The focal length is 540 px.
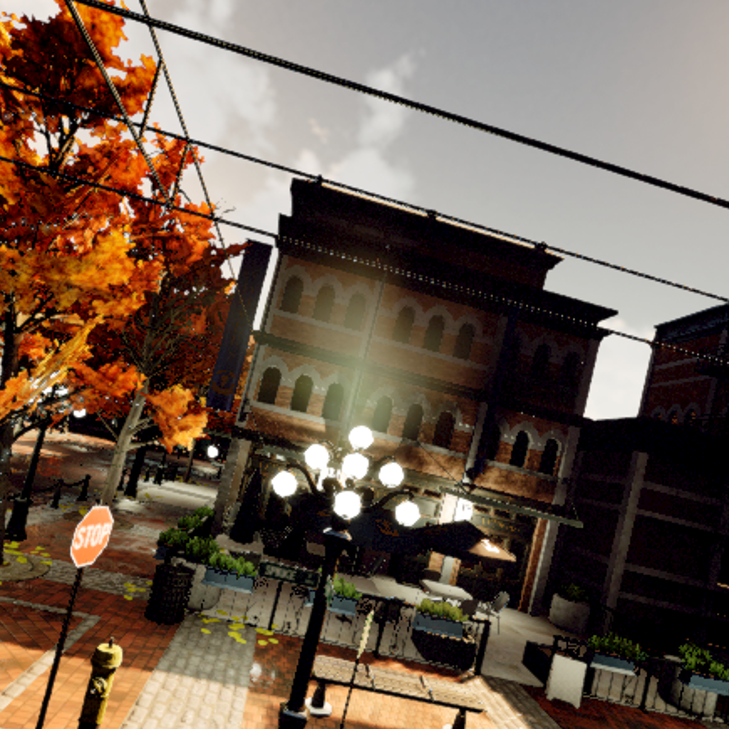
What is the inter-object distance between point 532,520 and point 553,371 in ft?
15.6

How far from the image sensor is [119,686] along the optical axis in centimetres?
604

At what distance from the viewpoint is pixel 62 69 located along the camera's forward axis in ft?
33.9

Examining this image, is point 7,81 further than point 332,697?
Yes

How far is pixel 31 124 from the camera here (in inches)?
412

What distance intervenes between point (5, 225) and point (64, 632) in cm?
747

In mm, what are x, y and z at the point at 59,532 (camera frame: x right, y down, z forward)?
(-7382, 4089, 12326)

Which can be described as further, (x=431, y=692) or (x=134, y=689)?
(x=431, y=692)

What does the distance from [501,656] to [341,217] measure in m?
18.5

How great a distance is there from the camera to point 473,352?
55.3 feet

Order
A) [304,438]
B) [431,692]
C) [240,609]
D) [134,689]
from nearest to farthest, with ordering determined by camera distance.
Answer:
[134,689]
[431,692]
[240,609]
[304,438]

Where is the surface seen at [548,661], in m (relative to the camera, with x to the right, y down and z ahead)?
(3.54, 5.72, 9.75)

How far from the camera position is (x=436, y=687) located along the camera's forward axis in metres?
7.00

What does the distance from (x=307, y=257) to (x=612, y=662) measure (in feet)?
42.1

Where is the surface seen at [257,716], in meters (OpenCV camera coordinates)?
(-1.33, 4.38, 6.11)

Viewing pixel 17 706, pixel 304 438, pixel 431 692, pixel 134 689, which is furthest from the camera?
pixel 304 438

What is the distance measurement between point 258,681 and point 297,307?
11.2 m

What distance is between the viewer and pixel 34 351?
3046 cm

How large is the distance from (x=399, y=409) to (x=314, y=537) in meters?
4.58

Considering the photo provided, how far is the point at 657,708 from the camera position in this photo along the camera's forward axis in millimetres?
10023

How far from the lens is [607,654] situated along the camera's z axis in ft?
31.0

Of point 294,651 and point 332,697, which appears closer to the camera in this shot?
point 332,697

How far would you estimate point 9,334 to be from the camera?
9.52m
